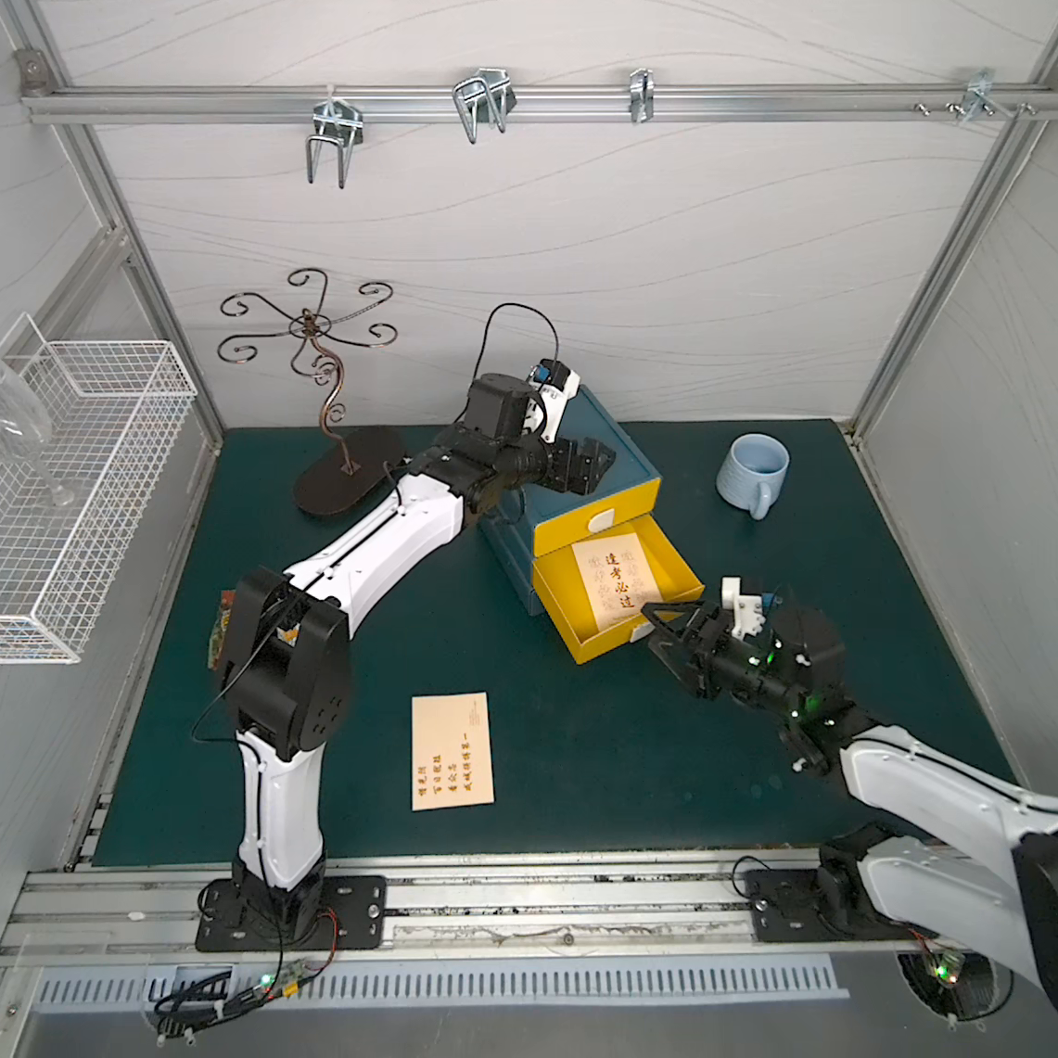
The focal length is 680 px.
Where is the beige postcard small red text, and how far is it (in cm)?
(452, 764), 85.9 cm
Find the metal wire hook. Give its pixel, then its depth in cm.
(490, 94), 77.0 cm
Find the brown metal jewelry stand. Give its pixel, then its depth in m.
(341, 483), 1.130 m
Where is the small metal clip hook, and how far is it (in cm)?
(640, 100), 79.8 cm
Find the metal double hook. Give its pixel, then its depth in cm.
(339, 122), 79.9 cm
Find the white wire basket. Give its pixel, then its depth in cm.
(60, 460), 68.5 cm
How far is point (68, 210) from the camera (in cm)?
88.2
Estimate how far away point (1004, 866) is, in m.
0.479
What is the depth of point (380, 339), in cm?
88.5
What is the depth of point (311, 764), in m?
0.583
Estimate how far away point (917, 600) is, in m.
1.024
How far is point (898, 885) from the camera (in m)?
0.606
